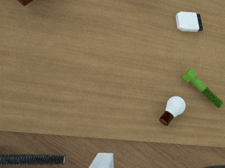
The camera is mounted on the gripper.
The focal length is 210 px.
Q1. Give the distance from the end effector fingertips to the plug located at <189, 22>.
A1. approx. 20.0 centimetres

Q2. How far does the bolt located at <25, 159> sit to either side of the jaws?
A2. left: 12.5 centimetres

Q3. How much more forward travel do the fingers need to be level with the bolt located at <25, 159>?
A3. approx. 4.9 centimetres

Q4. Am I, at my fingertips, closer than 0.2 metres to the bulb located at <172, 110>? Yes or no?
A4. yes

